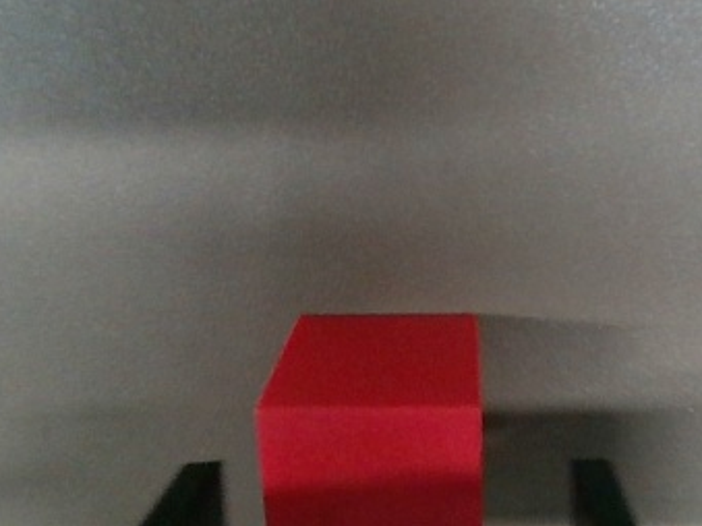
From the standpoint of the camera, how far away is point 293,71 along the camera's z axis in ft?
0.463

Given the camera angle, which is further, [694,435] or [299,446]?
[694,435]

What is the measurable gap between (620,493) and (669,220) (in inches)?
1.93

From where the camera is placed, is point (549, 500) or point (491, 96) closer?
point (491, 96)

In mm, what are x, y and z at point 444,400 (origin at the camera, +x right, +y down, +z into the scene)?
(15, 22, 127)

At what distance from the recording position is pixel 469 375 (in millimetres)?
134

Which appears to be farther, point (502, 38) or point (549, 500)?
point (549, 500)

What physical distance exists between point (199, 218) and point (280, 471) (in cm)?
4.9

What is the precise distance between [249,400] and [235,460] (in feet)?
0.048

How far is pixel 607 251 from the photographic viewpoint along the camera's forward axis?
0.475ft

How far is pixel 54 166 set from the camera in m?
0.153

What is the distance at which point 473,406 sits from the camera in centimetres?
12.5

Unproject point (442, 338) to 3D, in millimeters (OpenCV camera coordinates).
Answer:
(17, 14, 147)

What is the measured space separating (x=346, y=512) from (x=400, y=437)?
0.052 feet

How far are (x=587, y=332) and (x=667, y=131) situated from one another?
41mm

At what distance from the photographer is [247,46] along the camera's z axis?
140mm

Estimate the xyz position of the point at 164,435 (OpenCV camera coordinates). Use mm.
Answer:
(-37, 35, 172)

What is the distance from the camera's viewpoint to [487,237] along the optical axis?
0.147 meters

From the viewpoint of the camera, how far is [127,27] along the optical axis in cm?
14.2

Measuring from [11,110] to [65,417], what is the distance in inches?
2.47

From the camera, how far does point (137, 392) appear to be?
0.553ft
